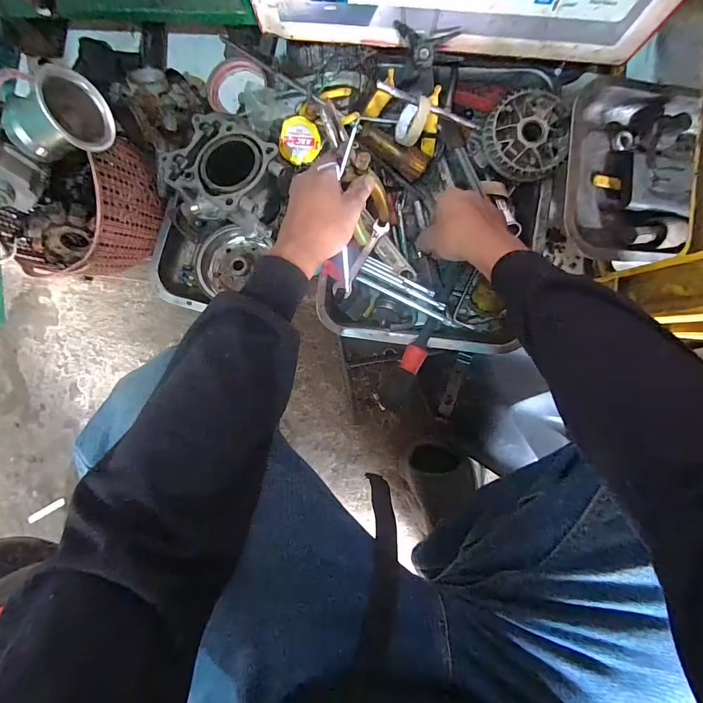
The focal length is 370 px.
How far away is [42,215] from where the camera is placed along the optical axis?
365 millimetres

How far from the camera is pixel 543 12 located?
0.35 m

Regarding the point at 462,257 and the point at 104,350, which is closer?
the point at 462,257

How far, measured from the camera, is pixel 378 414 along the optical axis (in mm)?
614

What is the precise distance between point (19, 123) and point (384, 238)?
15.14 inches

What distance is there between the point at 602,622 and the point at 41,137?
24.49 inches

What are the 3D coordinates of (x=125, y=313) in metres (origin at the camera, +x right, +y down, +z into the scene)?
(-0.398, -0.069, 0.629)

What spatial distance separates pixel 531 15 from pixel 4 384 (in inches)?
36.65

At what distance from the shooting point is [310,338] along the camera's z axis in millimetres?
605

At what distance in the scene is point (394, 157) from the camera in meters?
0.45

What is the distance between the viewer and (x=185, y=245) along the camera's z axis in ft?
1.59

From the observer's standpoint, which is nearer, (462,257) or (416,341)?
(462,257)

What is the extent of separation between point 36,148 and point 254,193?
213 mm

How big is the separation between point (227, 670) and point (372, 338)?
337 mm

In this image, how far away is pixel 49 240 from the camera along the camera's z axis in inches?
15.50

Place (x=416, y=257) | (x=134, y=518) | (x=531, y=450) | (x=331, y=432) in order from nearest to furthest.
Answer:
(x=134, y=518) → (x=416, y=257) → (x=531, y=450) → (x=331, y=432)

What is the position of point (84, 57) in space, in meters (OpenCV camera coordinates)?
(-0.363, -0.401, 0.463)

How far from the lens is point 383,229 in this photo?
17.42 inches

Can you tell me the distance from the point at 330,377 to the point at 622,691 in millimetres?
440

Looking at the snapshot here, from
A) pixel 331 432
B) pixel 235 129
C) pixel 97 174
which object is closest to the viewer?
pixel 97 174

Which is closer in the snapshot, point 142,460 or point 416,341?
point 142,460

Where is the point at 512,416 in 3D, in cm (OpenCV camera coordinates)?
(22.3, 8.9, 54.9)

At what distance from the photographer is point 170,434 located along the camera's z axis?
0.819 feet
